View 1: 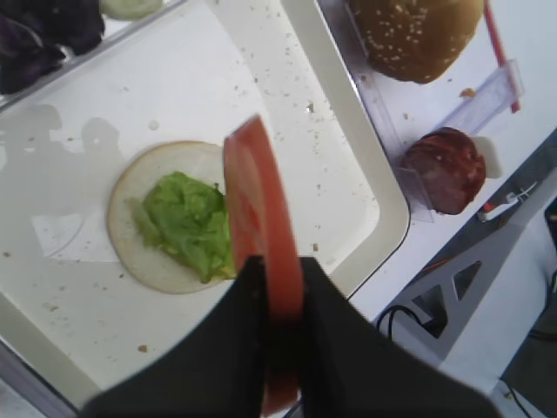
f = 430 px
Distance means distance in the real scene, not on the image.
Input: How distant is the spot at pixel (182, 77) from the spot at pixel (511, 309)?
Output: That's roughly 44.4 cm.
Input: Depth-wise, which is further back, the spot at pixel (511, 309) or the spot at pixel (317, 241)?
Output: The spot at pixel (511, 309) sits farther back.
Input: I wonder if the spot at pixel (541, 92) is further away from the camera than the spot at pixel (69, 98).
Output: Yes
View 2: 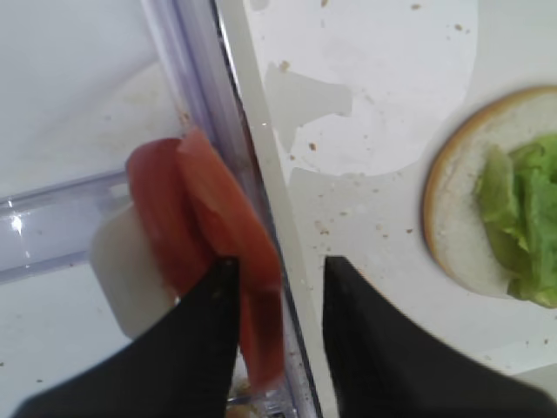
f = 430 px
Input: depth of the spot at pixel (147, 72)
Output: 15.2 cm, roughly.
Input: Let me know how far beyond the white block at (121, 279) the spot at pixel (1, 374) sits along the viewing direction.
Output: 8.0 cm, approximately.
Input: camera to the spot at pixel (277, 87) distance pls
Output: Close to 15.7 cm.
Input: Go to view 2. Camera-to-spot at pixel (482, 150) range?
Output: 16.3 cm.
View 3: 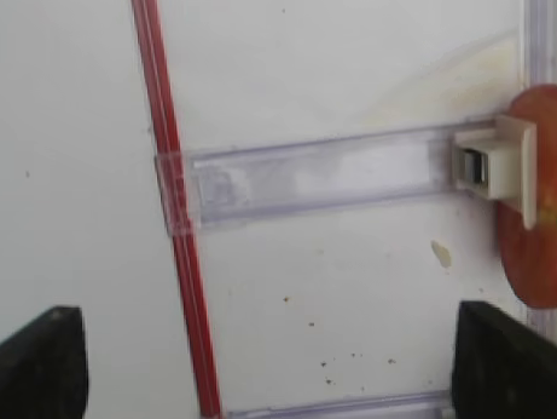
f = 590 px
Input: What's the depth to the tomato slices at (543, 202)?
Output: Estimated at 22.8 cm.
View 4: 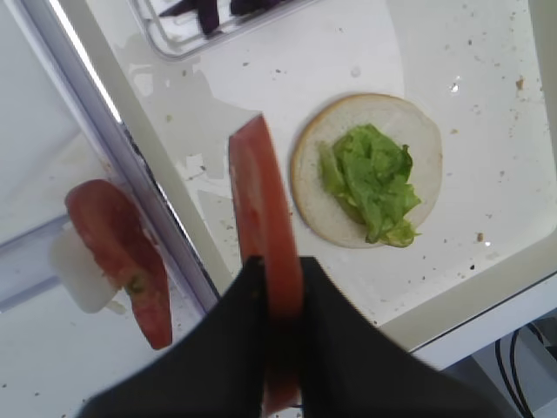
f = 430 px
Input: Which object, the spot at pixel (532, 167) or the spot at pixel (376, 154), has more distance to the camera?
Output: The farther one is the spot at pixel (532, 167).
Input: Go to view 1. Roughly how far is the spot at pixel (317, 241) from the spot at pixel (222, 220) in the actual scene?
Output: approx 9.7 cm
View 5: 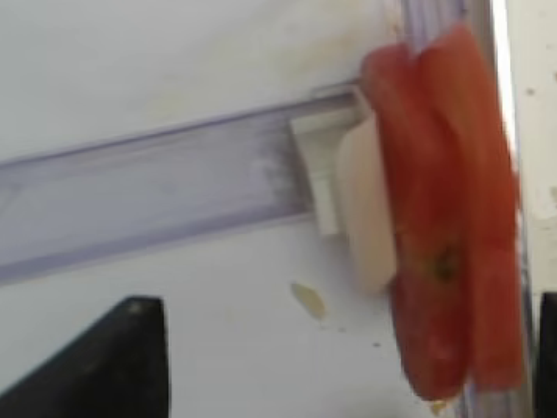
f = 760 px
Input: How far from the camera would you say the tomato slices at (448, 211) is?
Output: Its depth is about 16.5 cm.
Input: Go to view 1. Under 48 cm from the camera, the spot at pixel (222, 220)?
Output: Yes
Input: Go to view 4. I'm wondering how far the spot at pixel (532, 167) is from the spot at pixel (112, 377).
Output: About 30.7 cm, straight-line.
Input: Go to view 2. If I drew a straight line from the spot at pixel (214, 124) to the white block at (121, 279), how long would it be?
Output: 6.8 cm
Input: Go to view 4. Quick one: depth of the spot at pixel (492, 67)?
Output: Roughly 26.4 cm from the viewpoint.
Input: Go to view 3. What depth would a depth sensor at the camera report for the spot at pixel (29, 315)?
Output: Roughly 29.0 cm from the viewpoint.
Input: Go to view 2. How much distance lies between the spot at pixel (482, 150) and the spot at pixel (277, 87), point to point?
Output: It's about 8.1 cm.
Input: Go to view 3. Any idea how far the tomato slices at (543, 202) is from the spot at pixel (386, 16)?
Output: About 10.1 cm.
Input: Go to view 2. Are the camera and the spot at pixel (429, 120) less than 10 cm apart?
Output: No
